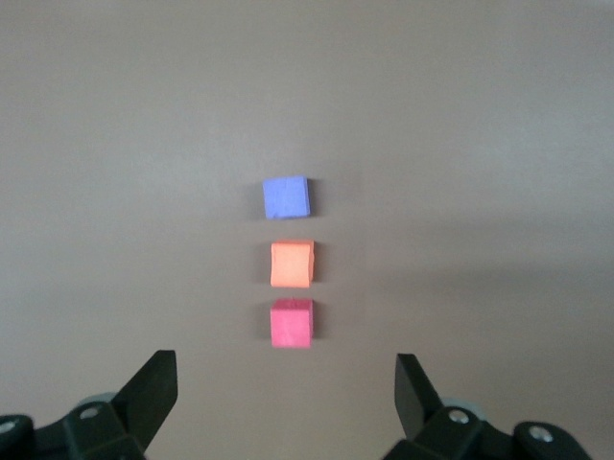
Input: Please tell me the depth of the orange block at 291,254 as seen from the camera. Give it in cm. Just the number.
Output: 56.5
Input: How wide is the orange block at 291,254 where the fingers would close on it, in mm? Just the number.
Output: 63
